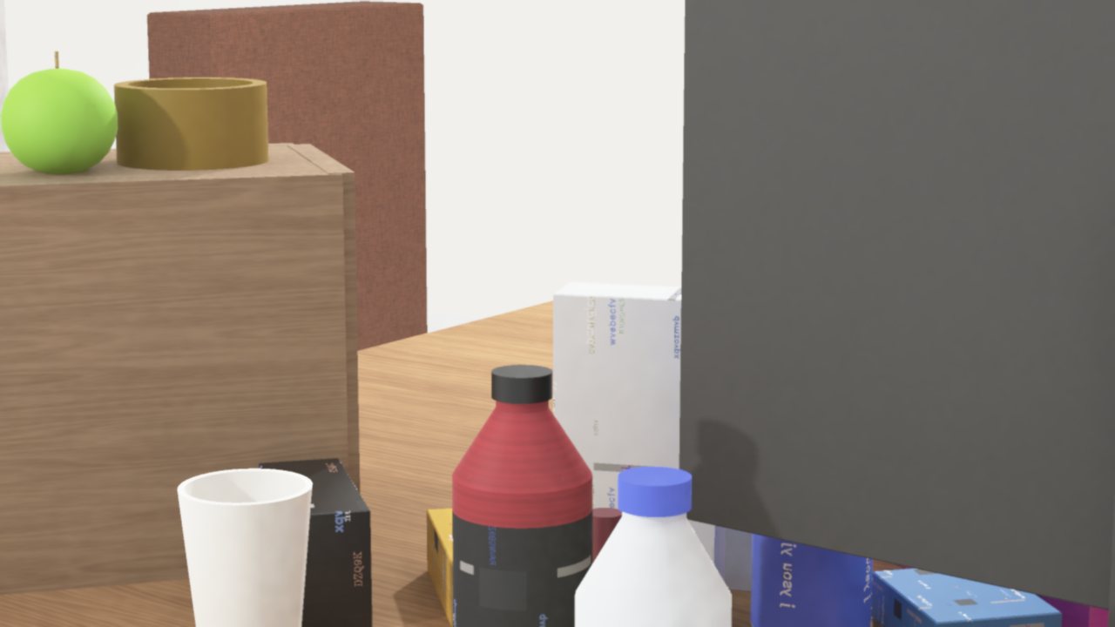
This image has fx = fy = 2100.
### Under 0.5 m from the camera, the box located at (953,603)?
No

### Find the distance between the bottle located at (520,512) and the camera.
In camera coordinates, the bottle located at (520,512) has a depth of 0.999 m.

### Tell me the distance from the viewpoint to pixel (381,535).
The camera sees pixel (381,535) at a depth of 1.338 m.

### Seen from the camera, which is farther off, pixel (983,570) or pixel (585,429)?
Seen from the camera, of pixel (983,570) and pixel (585,429) the further one is pixel (585,429).

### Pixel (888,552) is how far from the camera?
Looking through the camera, pixel (888,552) is about 1.023 m away.

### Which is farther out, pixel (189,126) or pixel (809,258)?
Between pixel (189,126) and pixel (809,258), the greater distance from the camera belongs to pixel (189,126).

